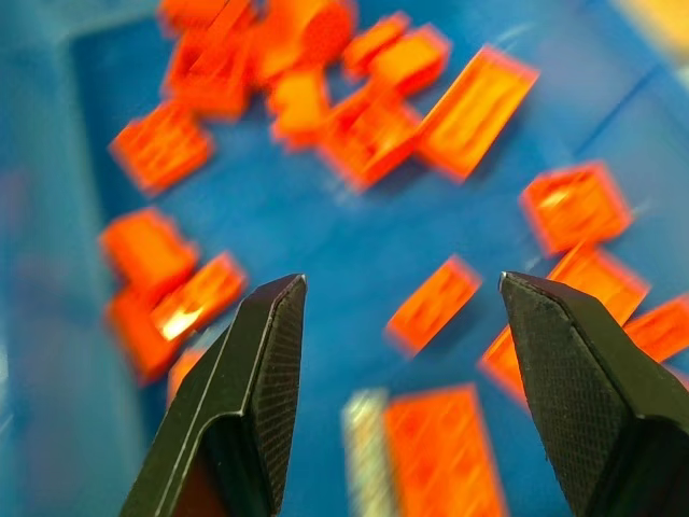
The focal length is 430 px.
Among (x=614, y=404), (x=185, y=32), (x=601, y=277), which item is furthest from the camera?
(x=185, y=32)

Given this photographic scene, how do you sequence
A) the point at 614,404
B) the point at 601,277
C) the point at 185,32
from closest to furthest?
the point at 614,404, the point at 601,277, the point at 185,32

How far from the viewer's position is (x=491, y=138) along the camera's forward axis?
0.190 m

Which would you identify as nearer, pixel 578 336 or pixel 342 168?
pixel 578 336

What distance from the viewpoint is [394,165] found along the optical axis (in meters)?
0.191

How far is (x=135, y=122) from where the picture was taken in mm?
199

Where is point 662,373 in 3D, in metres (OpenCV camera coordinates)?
(0.047, 0.018, 0.062)

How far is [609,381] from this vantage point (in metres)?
0.062

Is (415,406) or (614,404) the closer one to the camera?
(614,404)

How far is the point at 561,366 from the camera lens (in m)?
0.075

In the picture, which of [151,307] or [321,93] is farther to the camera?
[321,93]

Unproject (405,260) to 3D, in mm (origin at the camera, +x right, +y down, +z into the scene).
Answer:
(26, 2, 178)

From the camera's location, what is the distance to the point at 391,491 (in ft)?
0.433

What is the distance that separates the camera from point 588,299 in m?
0.078

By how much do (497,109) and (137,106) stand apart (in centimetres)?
17.1

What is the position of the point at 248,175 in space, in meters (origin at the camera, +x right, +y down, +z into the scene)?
(-0.043, -0.036, 0.192)

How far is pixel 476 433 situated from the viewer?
0.139 m

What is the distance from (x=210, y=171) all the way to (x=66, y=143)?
0.220 ft

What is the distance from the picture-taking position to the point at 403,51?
204 mm

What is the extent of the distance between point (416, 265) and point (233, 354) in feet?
0.390

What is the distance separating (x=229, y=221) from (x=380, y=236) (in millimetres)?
65

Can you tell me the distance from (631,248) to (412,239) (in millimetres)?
88

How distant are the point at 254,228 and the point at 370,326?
0.212 feet
